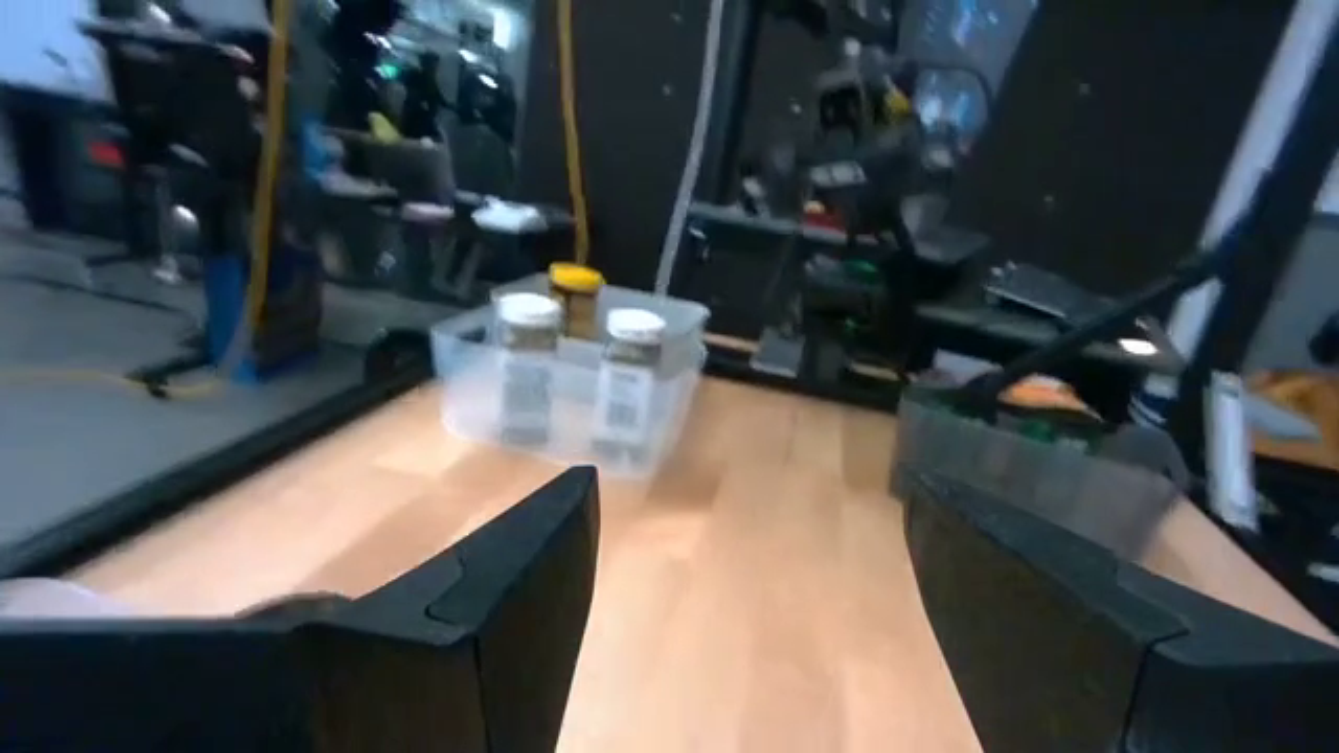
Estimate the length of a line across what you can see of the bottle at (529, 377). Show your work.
Real size ≈ 12.0 cm
Opposite edges: (529, 293), (529, 446)
Size in the image = 446 − 293 = 153 px
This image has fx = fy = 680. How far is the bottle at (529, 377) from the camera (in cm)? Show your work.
Distance from the camera = focal length × real size / size in the image = 680 × 12.0 / 153 = 53.3 cm
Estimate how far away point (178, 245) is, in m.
4.080
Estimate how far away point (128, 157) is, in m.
2.402
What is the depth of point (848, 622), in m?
0.394
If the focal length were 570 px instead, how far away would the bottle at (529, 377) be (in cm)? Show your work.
Distance from the camera = focal length × real size / size in the image = 570 × 12.0 / 153 = 44.7 cm
